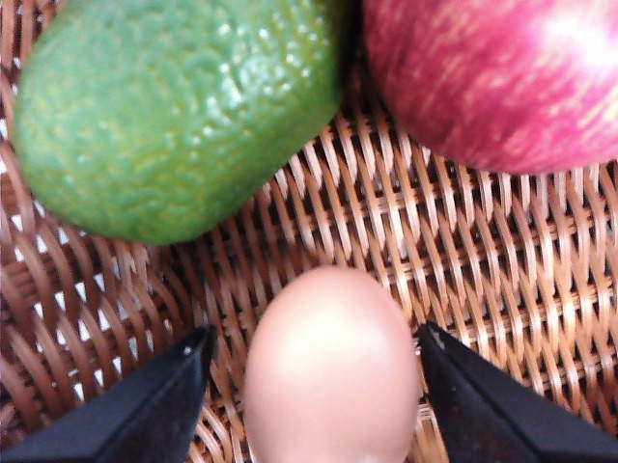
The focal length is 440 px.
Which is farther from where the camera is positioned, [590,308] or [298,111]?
[590,308]

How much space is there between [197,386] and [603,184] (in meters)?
0.121

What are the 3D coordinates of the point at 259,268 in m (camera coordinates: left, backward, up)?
(0.018, -0.130, -0.011)

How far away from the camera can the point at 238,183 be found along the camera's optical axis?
91mm

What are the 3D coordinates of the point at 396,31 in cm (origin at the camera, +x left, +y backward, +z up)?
(-1.2, -6.9, 3.1)

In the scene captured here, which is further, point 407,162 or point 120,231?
point 407,162

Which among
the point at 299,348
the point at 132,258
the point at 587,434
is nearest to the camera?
the point at 587,434

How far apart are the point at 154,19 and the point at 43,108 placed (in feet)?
0.080

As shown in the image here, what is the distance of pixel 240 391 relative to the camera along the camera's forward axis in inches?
5.31

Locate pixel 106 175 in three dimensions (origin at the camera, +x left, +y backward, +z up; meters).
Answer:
(0.038, -0.078, 0.010)

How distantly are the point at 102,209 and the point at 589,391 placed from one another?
5.52 inches

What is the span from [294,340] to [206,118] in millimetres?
50

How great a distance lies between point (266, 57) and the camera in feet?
0.250

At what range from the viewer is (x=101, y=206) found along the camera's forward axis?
3.25 inches

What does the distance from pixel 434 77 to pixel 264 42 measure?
0.029 metres

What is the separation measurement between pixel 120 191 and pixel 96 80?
19 mm

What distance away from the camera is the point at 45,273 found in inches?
3.94

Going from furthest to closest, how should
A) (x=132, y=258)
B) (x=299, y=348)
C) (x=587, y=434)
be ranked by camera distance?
(x=132, y=258)
(x=299, y=348)
(x=587, y=434)

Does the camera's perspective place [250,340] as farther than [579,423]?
Yes

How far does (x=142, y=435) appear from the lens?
8.2 centimetres

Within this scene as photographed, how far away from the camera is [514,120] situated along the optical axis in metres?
0.066

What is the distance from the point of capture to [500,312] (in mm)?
132

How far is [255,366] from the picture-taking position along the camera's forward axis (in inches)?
4.02
